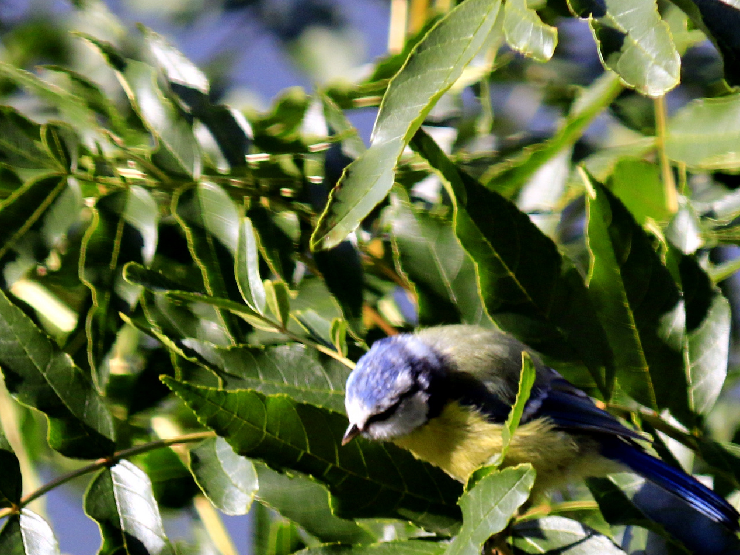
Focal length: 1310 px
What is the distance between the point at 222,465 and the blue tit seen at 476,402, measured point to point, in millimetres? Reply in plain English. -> 95mm
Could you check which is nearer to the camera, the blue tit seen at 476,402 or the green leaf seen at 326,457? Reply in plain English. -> The green leaf, I think.
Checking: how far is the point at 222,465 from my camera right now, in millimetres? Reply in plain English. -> 317mm, roughly.
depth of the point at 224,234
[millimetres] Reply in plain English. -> Maybe 336mm.
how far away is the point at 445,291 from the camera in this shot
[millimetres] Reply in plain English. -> 326mm, roughly.
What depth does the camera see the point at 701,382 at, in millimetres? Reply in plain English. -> Somewhere near 306mm.
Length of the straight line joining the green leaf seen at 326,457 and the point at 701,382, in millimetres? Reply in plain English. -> About 89mm, straight-line.
